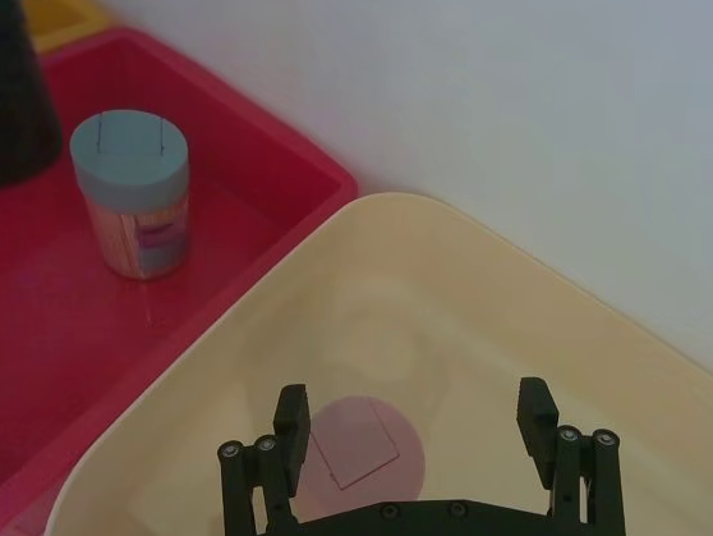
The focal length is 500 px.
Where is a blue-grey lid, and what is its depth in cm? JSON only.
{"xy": [129, 192], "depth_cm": 22.0}
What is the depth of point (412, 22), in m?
0.225
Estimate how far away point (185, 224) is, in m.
0.266
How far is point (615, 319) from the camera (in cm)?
26.6
